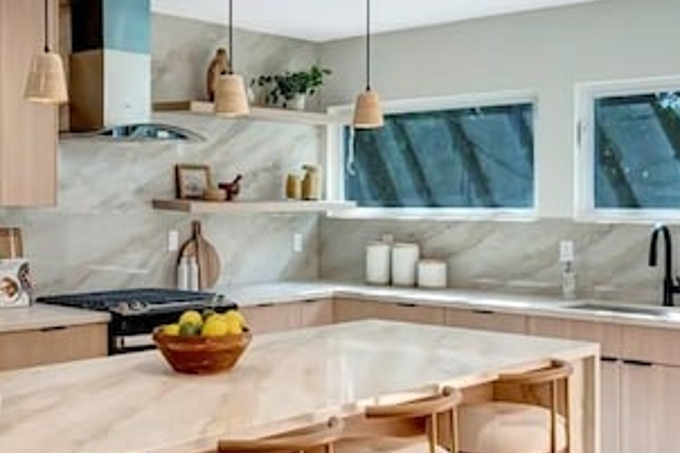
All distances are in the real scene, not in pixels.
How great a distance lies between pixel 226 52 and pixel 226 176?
790 mm

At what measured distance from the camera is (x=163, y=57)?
17.8 ft

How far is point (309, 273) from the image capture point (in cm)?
655

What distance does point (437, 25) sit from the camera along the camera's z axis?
5945mm

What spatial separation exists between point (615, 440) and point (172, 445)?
3173 mm

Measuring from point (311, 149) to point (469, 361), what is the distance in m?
3.47

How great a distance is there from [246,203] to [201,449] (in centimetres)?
324

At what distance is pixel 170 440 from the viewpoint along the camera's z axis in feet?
6.98

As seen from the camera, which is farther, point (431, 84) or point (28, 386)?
point (431, 84)

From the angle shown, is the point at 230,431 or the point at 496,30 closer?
the point at 230,431

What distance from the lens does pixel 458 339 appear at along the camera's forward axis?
3.68 m

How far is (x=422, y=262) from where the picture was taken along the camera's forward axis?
5957mm

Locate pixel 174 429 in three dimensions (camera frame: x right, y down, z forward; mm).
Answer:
(-375, 459, 2217)

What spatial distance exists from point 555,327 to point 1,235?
2.71 meters

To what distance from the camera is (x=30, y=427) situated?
7.17ft

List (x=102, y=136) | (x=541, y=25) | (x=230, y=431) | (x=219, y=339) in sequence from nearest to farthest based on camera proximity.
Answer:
(x=230, y=431) < (x=219, y=339) < (x=102, y=136) < (x=541, y=25)

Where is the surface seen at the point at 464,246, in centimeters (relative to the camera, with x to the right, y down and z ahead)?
(72, 11, 593)

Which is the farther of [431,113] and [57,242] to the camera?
[431,113]

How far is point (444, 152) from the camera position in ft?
20.1

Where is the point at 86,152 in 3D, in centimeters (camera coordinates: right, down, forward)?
(-134, -39, 509)

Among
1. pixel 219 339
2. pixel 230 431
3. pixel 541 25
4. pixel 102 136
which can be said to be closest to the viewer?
pixel 230 431

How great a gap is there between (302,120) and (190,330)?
3.13 meters

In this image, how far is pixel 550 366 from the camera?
11.1ft
